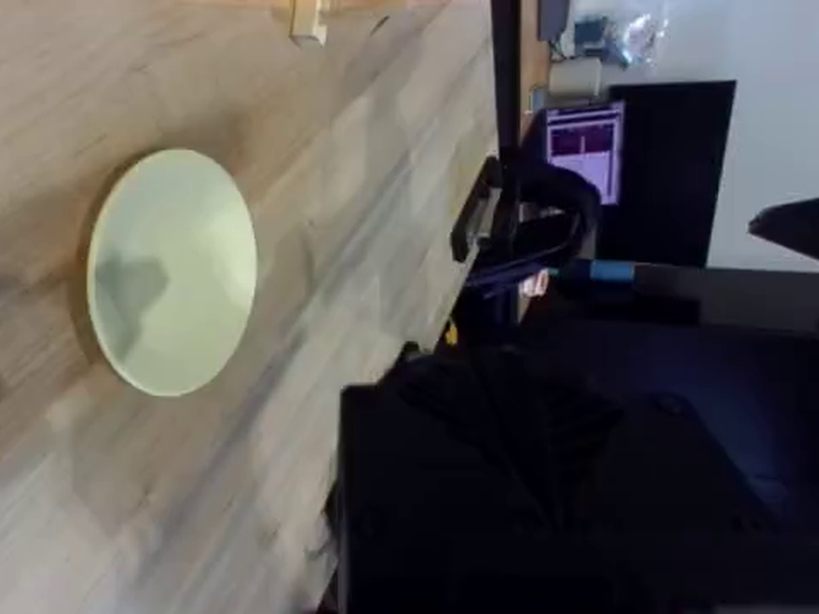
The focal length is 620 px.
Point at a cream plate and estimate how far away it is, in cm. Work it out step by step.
Position in the image: (171, 266)
Edge pixels: (172, 150), (172, 394)
Size in the image = 394 - 150 = 244 px
Physical size ~ 11.3 cm
Distance = focal length * physical size / size in the image = 620 * 11.3 / 244 = 28.7 cm
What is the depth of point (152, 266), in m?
0.280
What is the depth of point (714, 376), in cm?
177.1
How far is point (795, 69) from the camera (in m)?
1.708
